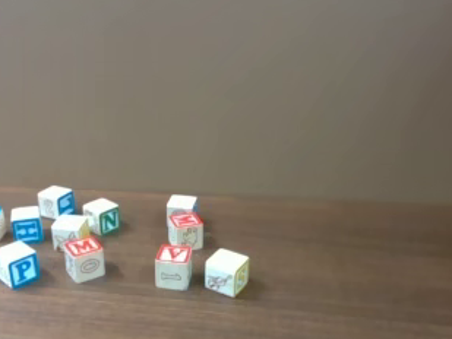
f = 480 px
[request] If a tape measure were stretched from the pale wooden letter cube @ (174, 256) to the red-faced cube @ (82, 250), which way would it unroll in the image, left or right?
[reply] left
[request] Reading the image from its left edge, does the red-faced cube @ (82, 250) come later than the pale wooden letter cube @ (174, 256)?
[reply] no
